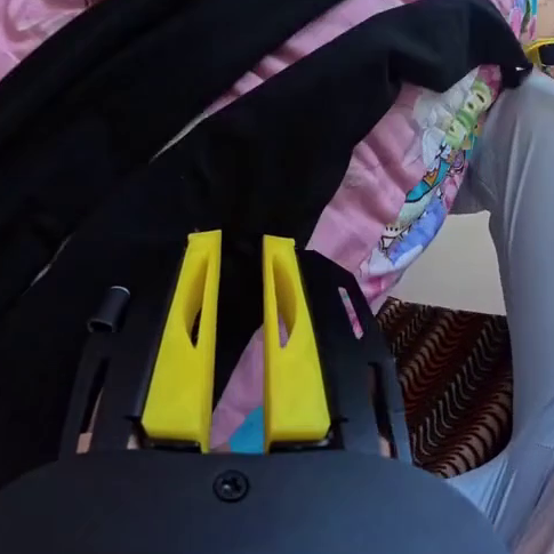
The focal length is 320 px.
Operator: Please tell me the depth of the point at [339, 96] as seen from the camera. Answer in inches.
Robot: around 8.2 in
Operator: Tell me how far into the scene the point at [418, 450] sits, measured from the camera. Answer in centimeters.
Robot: around 43.2 cm
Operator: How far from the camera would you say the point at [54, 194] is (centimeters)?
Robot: around 18.2 cm
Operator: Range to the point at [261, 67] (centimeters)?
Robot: around 22.0 cm
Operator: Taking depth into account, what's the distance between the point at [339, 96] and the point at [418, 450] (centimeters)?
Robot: around 48.3 cm
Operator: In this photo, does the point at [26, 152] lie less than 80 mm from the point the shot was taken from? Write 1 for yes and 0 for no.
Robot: 0
